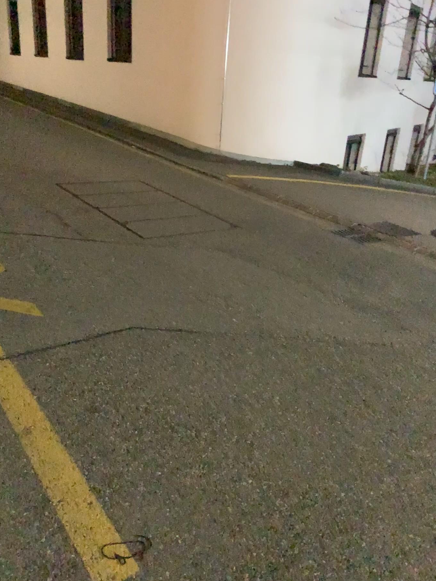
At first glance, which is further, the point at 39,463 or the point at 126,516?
the point at 39,463

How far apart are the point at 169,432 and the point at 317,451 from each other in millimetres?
674

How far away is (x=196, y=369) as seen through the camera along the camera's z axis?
2852 mm

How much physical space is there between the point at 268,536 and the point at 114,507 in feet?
1.92

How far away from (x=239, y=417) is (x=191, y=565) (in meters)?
0.84

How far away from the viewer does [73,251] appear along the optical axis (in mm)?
4286

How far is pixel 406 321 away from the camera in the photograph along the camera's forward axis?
3722 millimetres

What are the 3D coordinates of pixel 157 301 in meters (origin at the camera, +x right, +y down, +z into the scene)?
(-0.42, 0.08, 3.59)

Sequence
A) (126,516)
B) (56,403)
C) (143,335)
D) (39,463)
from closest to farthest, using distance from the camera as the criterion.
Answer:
(126,516), (39,463), (56,403), (143,335)

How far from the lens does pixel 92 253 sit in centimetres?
429

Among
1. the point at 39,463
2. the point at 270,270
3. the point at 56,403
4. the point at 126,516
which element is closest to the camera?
the point at 126,516

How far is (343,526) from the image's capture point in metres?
1.96

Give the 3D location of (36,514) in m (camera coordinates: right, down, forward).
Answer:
(-0.66, 0.81, 1.86)

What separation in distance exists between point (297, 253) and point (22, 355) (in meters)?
2.85

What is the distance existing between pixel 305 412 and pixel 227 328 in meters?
0.91

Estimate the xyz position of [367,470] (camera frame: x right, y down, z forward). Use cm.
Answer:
(65, 79, 224)

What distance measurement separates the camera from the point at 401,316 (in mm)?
3794

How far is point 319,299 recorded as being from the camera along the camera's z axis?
3.94 m

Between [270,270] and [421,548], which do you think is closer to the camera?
[421,548]

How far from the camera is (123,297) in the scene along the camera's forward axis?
142 inches

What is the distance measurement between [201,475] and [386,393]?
125cm

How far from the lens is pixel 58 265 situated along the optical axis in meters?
3.97

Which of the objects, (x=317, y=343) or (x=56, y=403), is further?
(x=317, y=343)
